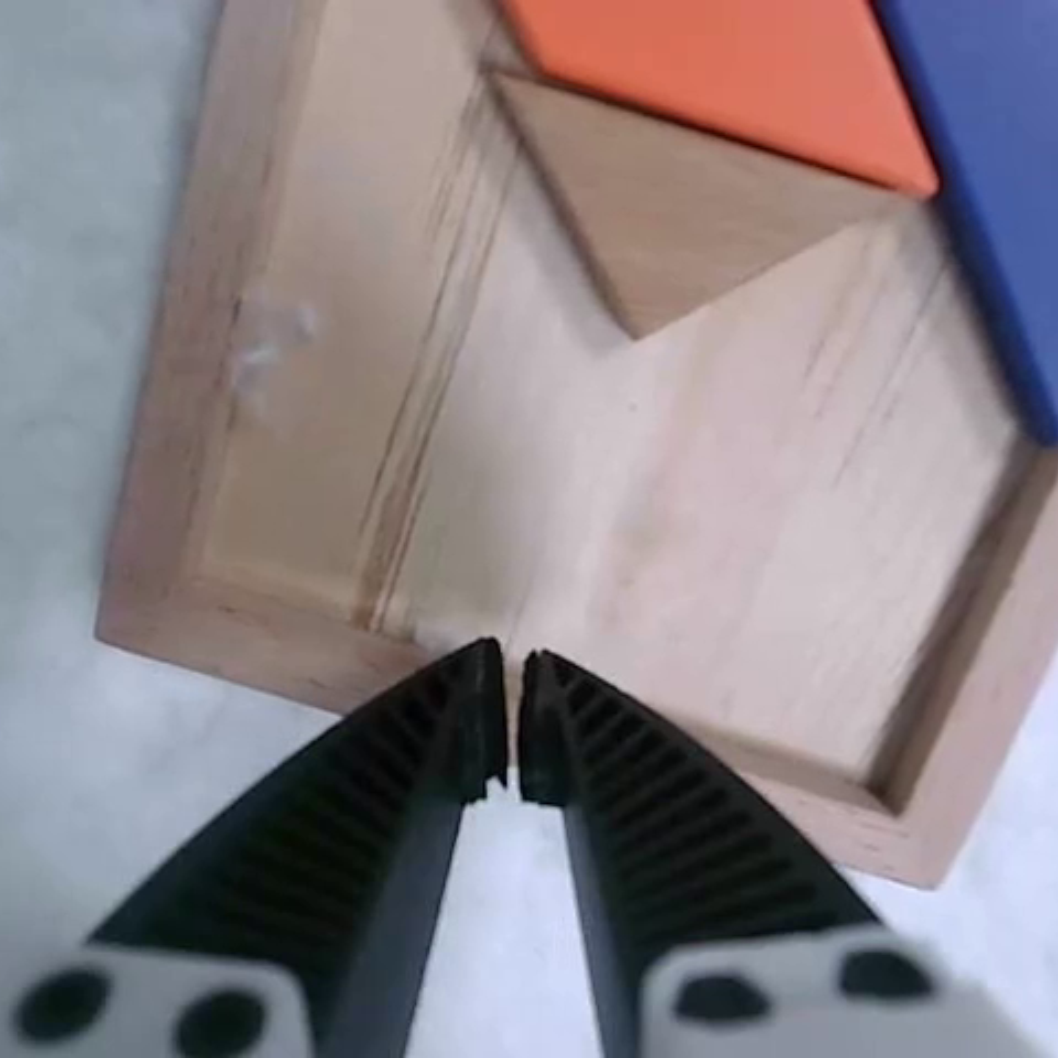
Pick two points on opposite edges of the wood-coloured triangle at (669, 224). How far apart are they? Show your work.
Real size ~ 2.6 cm
Endpoints: (634, 335), (700, 132)
Size in pixels = sqrt((700 - 634)**2 + (335 - 132)**2) = 213 px
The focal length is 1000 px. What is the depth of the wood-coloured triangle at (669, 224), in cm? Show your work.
Depth = focal length * real size / size in pixels = 1000 * 2.6 / 213 = 12.2 cm
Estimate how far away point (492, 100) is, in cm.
12.9
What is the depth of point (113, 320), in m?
0.14
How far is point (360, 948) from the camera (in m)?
0.08
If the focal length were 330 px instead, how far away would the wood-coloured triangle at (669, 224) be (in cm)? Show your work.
Depth = focal length * real size / size in pixels = 330 * 2.6 / 213 = 4.0 cm
